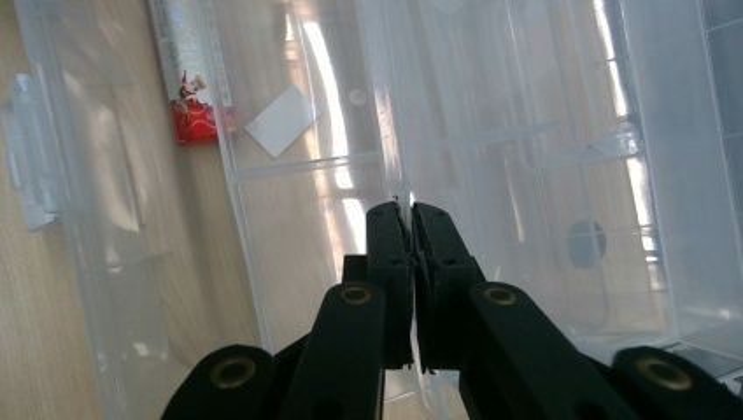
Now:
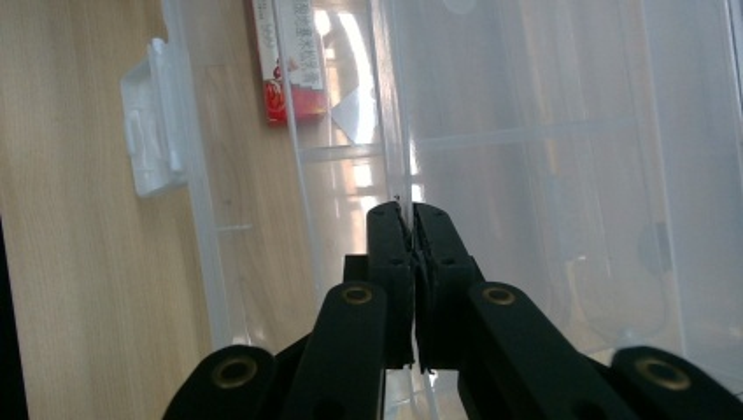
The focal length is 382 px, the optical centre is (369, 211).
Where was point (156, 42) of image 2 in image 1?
[21, 78]
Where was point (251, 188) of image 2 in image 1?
[167, 209]
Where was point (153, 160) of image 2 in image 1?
[38, 195]
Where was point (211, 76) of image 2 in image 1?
[117, 96]
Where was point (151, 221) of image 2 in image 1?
[60, 250]
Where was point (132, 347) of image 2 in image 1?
[45, 379]
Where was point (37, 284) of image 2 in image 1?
out of view
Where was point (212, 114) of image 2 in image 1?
[121, 136]
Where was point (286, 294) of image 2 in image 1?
[209, 314]
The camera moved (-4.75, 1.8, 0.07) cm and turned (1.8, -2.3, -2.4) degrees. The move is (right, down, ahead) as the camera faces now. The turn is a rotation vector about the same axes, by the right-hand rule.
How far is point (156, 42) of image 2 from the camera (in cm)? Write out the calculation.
Match in image 1: (21, 78)
Lens distortion: small
Corrected for the turn = (21, 78) rotated by (-1.8, 2.3, 2.4) degrees = (57, 82)
Shift in x = 57 - 156 = -99 px
Pixels from centre = 57 - 369 = -312 px
Depth = (focal length * move right - pixels from centre * move ahead) / shift = (382 * (-4.75) - (-312) * 0.07) / (-99) = (-1814.5 - (-21.84)) / (-99) = -1792.66 / (-99) = 18.1 cm
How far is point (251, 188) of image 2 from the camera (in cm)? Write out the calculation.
Match in image 1: (167, 209)
Lens distortion: small
Corrected for the turn = (167, 209) rotated by (-1.8, 2.3, 2.4) degrees = (186, 213)
Shift in x = 186 - 251 = -65 px
Pixels from centre = 186 - 369 = -183 px
Depth = (focal length * move right - pixels from centre * move ahead) / shift = (382 * (-4.75) - (-183) * 0.07) / (-65) = (-1814.5 - (-12.81)) / (-65) = -1801.69 / (-65) = 27.7 cm
